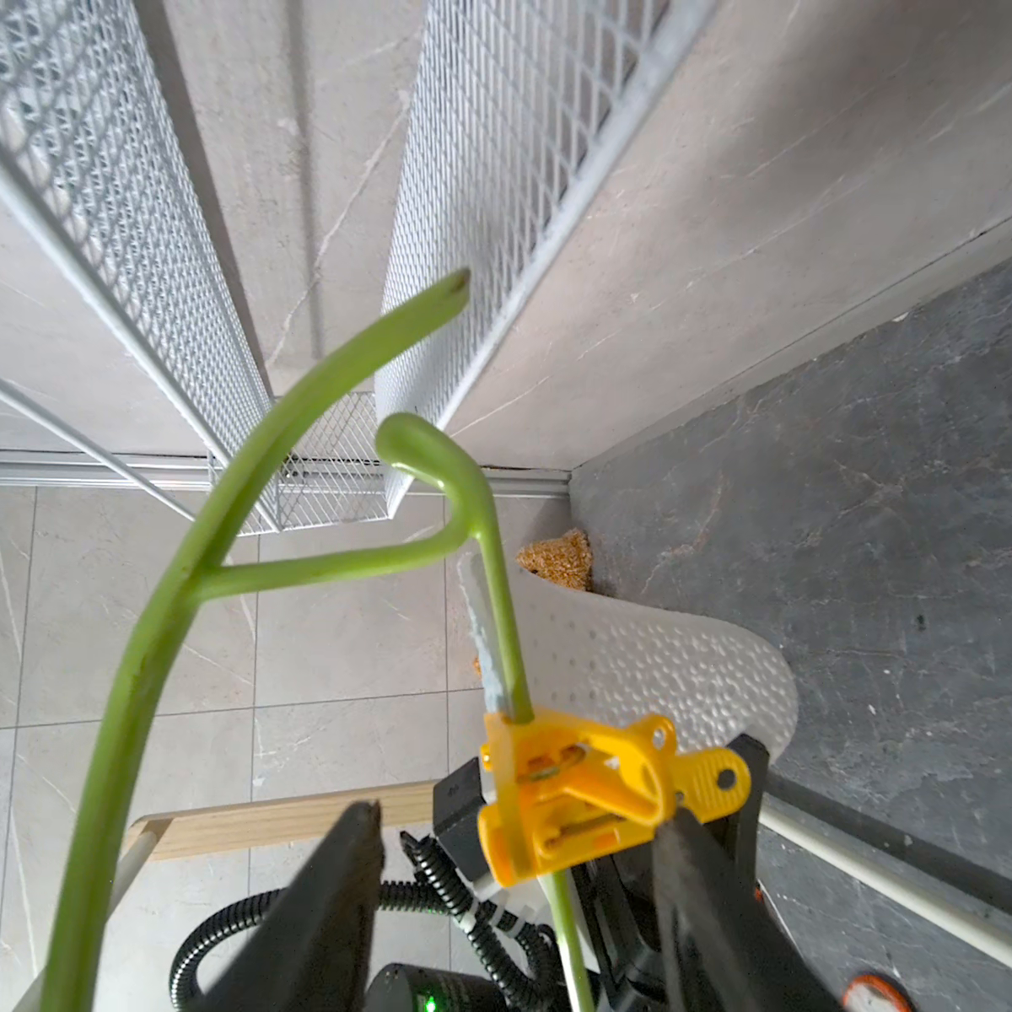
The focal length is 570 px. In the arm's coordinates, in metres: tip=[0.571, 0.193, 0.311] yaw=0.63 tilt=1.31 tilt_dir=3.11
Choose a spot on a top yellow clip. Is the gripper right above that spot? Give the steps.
Top yellow clip: at (585, 788)
Spot straight below the gripper: right of the image
Error right in the image ≈ -0.026 m
Error up in the image ≈ -0.002 m
Image right, in the arm's axes = (cos(yaw), sin(yaw)) = (cos(0.63), sin(0.63)) = (0.808, 0.589)
Image up, in the arm's axes = (-sin(yaw), cos(yaw)) = (-0.589, 0.808)
Move = error right * image right + error up * image up = -0.026 * (0.808, 0.589) + (-0.002) * (-0.589, 0.808) = (-0.020, -0.017) m
New position = tip + move = (0.571, 0.193) + (-0.020, -0.017) = (0.551, 0.176) m
Distance to move = sqrt((-0.020)^2 + (-0.017)^2) = 0.026 m
Lined up (within 0.02 m)? 0.026 >= 0.02, so no
